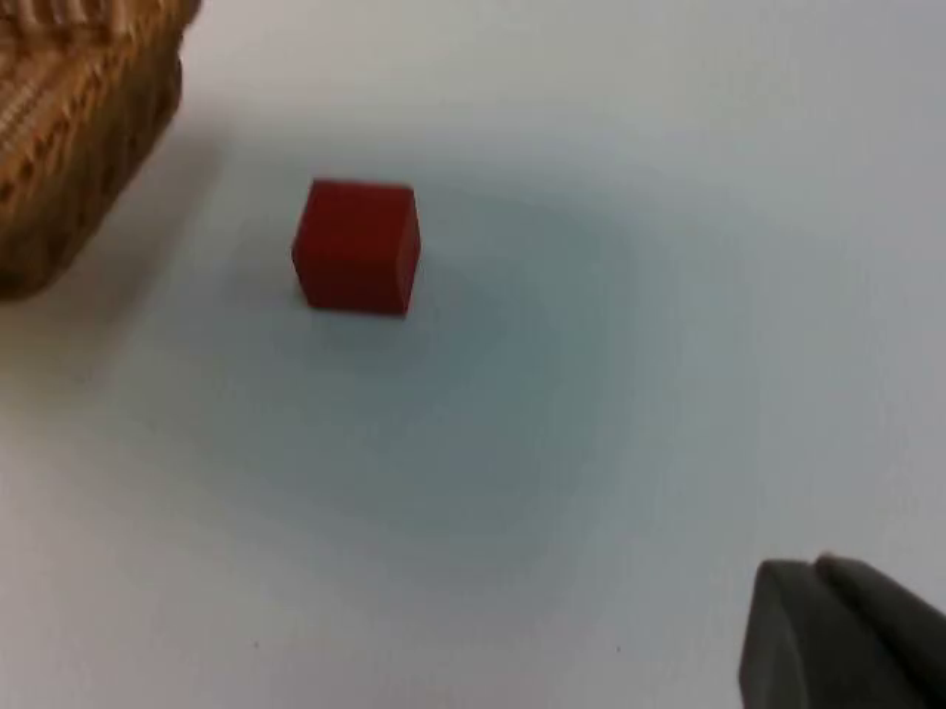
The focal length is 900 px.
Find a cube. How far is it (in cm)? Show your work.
Pixel: (356, 250)
Edges: (351, 309), (363, 183)
Size in the image = √((363 − 351)² + (309 − 183)²) = 127 px
Physical size ≈ 6.1 cm
Depth = focal length × physical size / size in the image = 900 × 6.1 / 127 = 43.2 cm
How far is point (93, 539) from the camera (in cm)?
38.9
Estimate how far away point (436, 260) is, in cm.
46.3
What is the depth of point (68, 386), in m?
0.431
